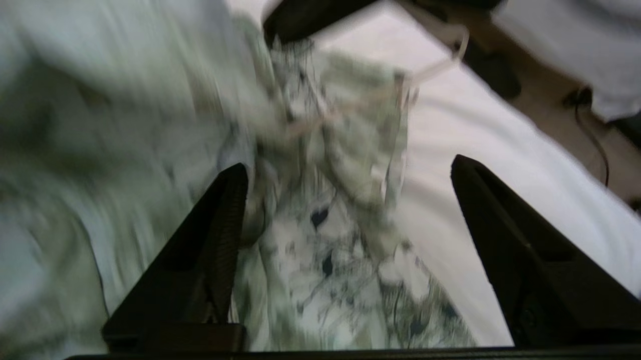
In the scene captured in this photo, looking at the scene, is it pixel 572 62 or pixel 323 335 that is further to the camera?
pixel 572 62

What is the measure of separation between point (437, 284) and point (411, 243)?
0.146 ft

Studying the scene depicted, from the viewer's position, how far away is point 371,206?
31.7 cm

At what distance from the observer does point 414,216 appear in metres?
0.328

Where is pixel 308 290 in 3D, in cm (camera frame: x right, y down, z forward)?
(-1.1, 9.7, 30.0)

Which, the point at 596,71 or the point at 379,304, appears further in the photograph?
the point at 596,71

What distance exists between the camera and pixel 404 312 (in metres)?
0.295

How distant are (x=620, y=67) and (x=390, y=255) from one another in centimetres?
73.9

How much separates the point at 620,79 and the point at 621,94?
0.153ft

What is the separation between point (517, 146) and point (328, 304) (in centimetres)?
26.9

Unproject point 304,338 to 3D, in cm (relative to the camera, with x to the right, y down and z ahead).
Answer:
(-1.4, 13.6, 28.8)

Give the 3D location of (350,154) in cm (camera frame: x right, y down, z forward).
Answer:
(3.0, -3.0, 32.2)

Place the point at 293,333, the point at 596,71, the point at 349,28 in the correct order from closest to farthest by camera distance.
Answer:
the point at 293,333, the point at 349,28, the point at 596,71

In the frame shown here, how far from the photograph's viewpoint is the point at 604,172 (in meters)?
1.057

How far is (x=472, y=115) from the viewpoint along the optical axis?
36.4 cm

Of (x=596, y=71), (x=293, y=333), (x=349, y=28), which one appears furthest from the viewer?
(x=596, y=71)

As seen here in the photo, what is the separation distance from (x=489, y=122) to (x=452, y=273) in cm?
17.4

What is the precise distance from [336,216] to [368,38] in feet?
0.725

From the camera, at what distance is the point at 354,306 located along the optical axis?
0.298m

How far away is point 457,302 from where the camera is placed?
1.002ft

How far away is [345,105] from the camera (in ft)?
1.093

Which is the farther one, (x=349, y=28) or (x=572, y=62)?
(x=572, y=62)

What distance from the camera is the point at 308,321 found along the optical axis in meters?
0.293
